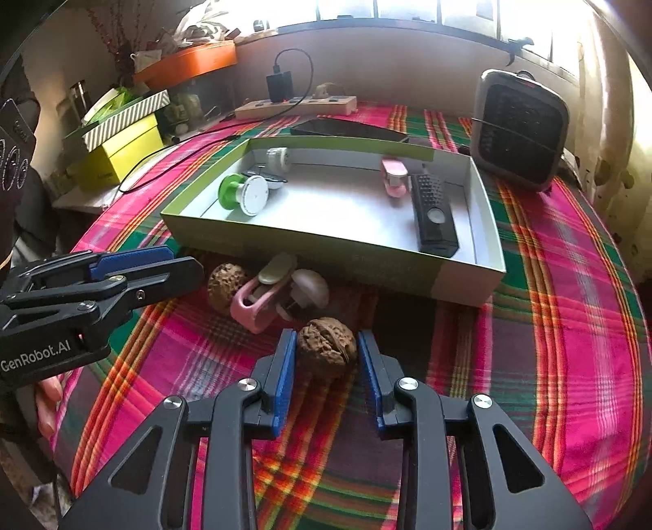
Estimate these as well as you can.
<question>If the black remote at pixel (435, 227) tows the phone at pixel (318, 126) behind it, which way is the pair heading in the image, right or left?
A) left
B) right</question>
<answer>B</answer>
<question>In the camera's view, which way would the black remote need to slide to line up with the walnut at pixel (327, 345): right or left?
A) right
B) left</question>
<answer>B</answer>
<question>Does reaching the phone with the camera take a longer move than reaching the walnut?
A) yes
B) no</question>
<answer>A</answer>
